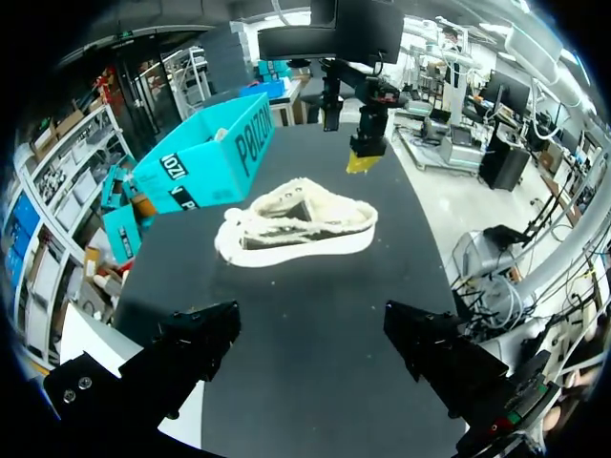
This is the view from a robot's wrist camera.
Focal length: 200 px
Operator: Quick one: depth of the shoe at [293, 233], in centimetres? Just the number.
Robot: 26.9
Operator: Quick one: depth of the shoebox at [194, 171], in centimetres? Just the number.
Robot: 34.6
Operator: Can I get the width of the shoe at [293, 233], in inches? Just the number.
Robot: 4.6
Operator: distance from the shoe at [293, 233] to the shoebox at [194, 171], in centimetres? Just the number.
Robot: 26.6
